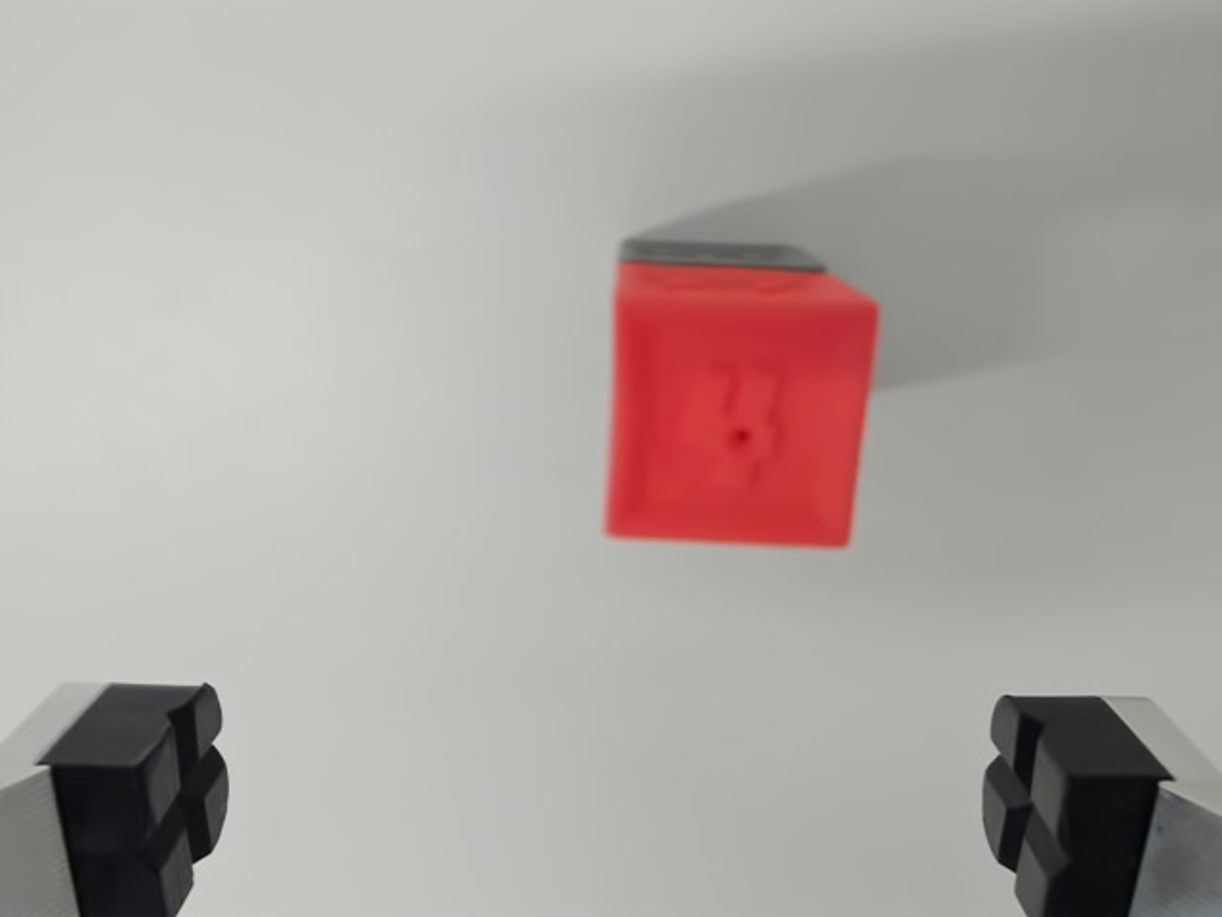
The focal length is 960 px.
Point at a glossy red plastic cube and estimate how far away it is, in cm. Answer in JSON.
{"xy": [745, 362], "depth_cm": 20.1}
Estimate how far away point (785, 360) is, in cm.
20.1
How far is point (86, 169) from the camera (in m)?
0.29
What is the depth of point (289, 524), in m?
0.32
